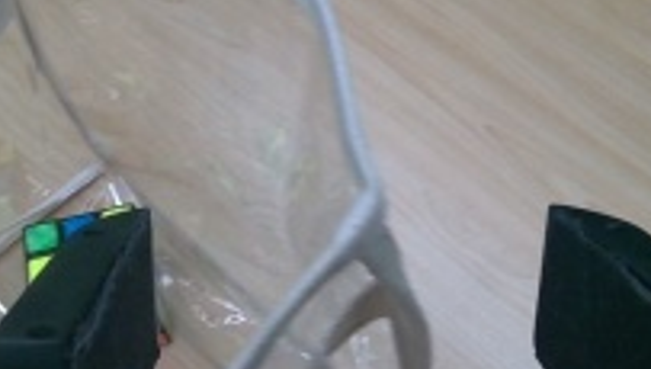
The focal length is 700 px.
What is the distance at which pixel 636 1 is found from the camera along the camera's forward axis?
50.2 cm

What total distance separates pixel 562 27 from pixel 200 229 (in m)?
0.283

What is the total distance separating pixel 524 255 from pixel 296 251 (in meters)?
0.127

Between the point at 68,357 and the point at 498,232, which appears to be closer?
the point at 68,357

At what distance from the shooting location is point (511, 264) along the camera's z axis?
392mm

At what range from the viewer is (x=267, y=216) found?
0.404 m

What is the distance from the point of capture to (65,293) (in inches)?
2.90

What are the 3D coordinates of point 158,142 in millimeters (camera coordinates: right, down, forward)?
(-104, -26, 430)

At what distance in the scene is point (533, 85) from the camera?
0.461 meters

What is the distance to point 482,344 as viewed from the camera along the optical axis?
0.367 meters

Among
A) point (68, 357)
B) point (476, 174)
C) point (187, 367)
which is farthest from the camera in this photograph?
point (476, 174)

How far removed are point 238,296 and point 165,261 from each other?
4.7 centimetres

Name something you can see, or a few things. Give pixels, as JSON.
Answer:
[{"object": "cube", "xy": [65, 235]}]

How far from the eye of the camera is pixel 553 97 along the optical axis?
0.455 m

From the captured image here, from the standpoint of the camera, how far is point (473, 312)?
37.6 centimetres

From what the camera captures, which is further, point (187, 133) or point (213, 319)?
point (187, 133)

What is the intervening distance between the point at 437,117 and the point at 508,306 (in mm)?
130

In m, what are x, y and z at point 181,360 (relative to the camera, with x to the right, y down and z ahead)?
(-0.075, 0.092, 0.356)
